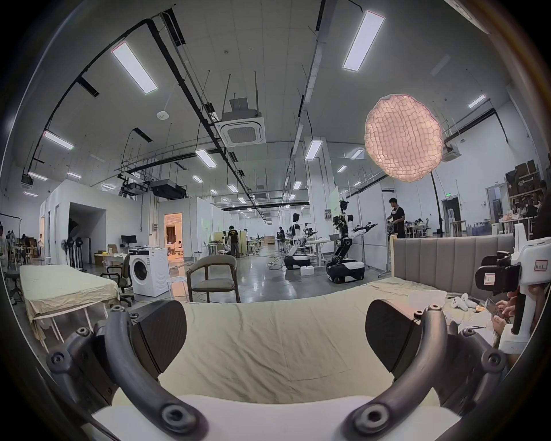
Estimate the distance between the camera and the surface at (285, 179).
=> 8.24 metres
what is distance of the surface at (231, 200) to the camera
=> 8.81 metres
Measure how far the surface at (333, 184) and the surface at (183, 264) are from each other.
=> 7.00 metres
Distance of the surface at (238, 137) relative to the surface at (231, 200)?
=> 5.68 metres
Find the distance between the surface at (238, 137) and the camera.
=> 3.42 metres
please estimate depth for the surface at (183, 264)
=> 5.69 metres
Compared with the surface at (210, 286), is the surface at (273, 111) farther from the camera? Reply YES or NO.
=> YES
